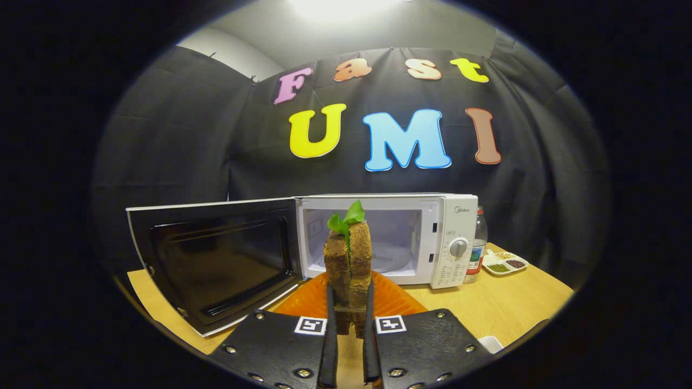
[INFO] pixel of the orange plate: (392, 300)
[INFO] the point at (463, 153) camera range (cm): 57.7
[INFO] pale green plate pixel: no pale green plate in this image
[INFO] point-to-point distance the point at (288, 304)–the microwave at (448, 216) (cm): 29.4
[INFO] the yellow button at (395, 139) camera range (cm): not in the image
